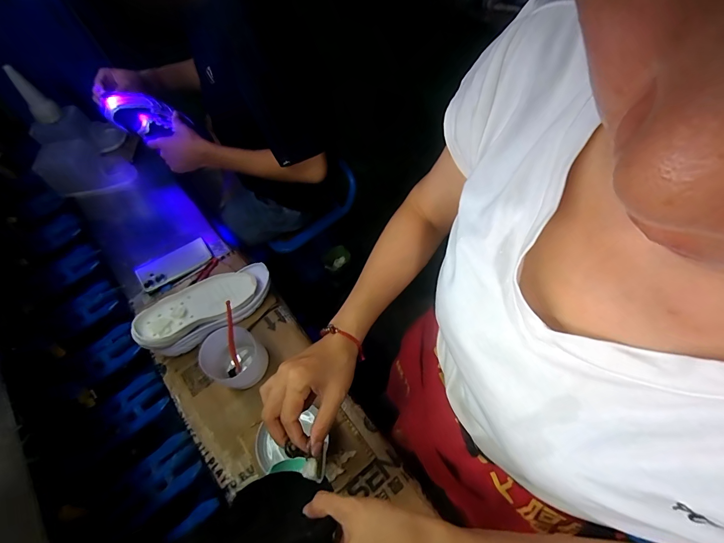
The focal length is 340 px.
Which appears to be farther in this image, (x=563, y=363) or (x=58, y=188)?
(x=58, y=188)

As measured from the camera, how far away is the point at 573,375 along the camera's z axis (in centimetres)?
20.7

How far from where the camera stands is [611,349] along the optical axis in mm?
182

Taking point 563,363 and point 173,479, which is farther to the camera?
point 173,479

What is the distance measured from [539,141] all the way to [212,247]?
2.530 ft

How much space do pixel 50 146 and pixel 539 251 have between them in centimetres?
117.7

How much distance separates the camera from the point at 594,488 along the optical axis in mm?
196

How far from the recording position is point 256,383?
634mm

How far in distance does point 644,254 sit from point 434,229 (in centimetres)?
28.8

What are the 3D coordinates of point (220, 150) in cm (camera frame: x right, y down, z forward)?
(-30.0, -25.8, 73.1)

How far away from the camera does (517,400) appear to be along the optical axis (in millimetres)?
230

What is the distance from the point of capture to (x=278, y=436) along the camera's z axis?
1.135ft

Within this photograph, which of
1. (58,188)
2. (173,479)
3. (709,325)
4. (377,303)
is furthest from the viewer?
(58,188)

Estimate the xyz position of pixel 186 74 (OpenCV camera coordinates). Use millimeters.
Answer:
(-475, -534, 933)

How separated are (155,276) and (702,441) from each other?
881mm

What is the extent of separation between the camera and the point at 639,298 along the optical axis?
17.2 cm

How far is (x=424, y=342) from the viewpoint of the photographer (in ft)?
1.600

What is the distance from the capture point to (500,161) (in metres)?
0.247

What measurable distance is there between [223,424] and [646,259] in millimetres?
643

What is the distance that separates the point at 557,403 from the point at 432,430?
26.2 centimetres

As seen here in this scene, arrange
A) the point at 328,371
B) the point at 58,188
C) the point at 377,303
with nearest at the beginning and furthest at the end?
the point at 328,371 → the point at 377,303 → the point at 58,188

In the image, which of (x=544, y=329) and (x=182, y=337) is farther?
(x=182, y=337)

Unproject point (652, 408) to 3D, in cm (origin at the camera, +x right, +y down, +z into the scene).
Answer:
(14.8, 7.0, 17.6)
